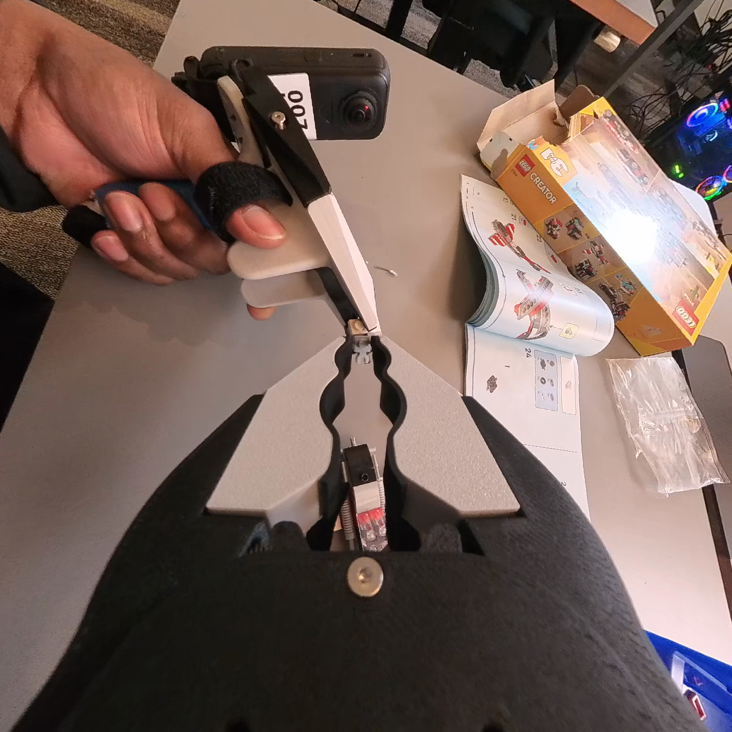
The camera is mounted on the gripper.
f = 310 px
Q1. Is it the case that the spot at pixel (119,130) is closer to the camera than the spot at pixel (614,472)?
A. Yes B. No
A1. A. Yes

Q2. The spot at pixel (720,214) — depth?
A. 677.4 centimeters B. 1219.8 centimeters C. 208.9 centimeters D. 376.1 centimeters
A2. C. 208.9 centimeters

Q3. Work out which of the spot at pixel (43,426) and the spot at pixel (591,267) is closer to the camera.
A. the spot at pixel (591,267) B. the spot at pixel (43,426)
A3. B. the spot at pixel (43,426)

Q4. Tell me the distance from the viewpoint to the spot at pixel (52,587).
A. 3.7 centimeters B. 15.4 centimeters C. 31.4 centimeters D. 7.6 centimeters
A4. B. 15.4 centimeters

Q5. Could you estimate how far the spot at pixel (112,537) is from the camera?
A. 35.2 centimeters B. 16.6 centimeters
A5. B. 16.6 centimeters

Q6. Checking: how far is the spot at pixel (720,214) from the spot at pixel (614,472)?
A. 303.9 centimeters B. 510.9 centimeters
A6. A. 303.9 centimeters

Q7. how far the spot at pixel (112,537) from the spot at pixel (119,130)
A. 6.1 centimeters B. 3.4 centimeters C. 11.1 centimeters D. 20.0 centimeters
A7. D. 20.0 centimeters

